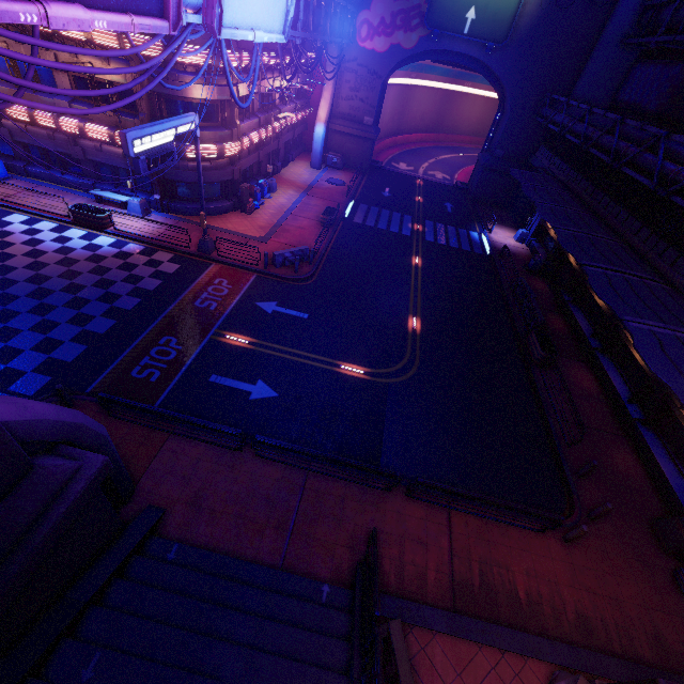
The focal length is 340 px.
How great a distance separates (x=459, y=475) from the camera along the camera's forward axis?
42.7ft

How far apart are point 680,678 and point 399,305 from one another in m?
17.2

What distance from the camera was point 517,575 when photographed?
10.6 metres

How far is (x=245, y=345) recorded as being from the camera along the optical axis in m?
16.0

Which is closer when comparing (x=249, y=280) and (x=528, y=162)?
(x=249, y=280)

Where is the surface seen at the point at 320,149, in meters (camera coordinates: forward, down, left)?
(35.72, -20.15, 2.29)

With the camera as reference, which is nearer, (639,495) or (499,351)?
(639,495)

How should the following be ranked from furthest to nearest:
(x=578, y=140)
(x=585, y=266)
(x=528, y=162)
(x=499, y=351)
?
(x=528, y=162), (x=578, y=140), (x=499, y=351), (x=585, y=266)

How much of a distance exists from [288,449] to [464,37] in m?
38.4

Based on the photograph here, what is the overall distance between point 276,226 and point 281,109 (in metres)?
13.1

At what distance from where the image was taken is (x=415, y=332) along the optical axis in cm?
1909

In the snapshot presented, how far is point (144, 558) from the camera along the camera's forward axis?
8.83 m

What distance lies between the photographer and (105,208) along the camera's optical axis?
68.9 feet

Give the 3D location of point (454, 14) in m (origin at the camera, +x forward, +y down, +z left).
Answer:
(29.97, -28.70, -9.88)

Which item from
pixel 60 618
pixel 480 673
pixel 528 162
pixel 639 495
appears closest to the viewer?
pixel 60 618

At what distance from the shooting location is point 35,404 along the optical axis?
21.2 ft

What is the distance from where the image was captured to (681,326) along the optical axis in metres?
12.4

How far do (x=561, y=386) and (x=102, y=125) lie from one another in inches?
1182

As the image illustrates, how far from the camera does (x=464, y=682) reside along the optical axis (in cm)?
852

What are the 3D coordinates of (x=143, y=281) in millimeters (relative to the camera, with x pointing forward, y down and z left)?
(18156, -3206, 10525)

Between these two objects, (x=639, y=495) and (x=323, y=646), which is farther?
(x=639, y=495)

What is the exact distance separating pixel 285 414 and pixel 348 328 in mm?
6453

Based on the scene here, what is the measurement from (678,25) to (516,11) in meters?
12.0
